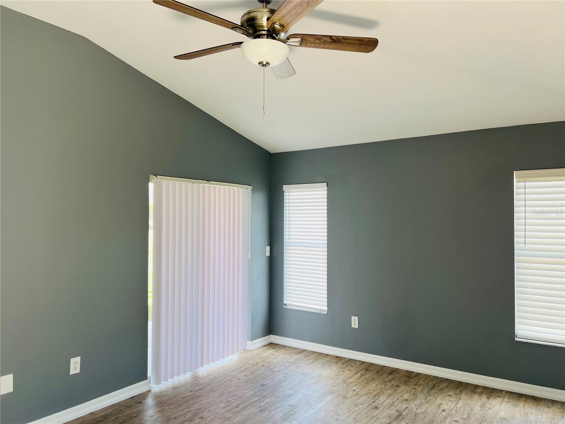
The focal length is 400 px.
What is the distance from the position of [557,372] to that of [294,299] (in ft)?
8.59

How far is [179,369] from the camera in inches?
147

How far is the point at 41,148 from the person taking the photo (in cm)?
285

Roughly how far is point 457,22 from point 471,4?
0.16 metres

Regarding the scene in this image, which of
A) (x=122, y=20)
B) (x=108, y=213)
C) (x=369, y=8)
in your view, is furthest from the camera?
(x=108, y=213)

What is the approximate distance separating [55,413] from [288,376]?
76.5 inches

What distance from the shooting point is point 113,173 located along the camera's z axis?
329cm

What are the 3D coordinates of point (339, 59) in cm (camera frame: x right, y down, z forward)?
(40, -108, 284)

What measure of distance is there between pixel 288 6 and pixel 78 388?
3.01 meters

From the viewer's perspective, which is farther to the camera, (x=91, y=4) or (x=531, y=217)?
(x=531, y=217)

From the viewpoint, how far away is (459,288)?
3.72 metres

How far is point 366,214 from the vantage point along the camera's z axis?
14.0 ft

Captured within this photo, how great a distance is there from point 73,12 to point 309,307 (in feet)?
11.8

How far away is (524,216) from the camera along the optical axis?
3.48 meters

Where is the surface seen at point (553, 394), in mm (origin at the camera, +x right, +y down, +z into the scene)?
(2229, 1500, 3305)

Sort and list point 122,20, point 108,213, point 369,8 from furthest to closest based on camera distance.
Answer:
point 108,213 > point 122,20 > point 369,8

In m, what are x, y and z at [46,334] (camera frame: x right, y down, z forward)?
(-1.67, 0.87, 2.85)

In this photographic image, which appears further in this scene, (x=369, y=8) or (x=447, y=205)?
(x=447, y=205)

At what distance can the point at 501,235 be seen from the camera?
353cm

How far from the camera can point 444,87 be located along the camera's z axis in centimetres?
305

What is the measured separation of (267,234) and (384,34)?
294 centimetres

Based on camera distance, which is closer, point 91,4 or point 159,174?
point 91,4

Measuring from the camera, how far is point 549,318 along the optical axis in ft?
11.0
